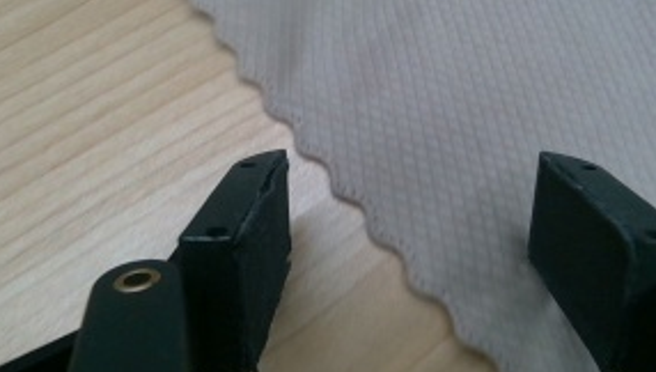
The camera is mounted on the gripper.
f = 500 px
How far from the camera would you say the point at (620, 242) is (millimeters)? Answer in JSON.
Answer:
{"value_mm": 66}
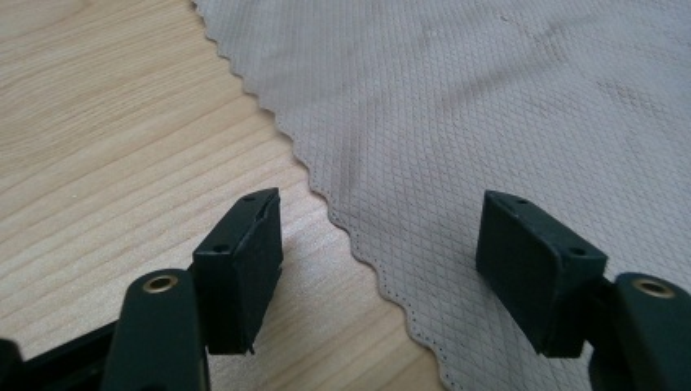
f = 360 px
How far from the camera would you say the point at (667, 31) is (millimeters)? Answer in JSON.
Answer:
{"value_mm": 163}
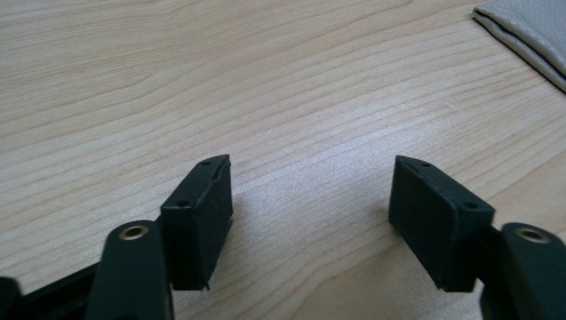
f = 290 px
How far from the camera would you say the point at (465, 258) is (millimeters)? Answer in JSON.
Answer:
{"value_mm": 64}
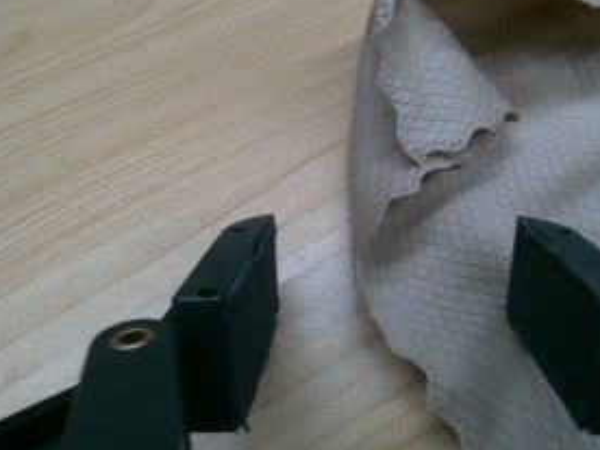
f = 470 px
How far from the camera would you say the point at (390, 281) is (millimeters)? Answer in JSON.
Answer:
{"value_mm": 100}
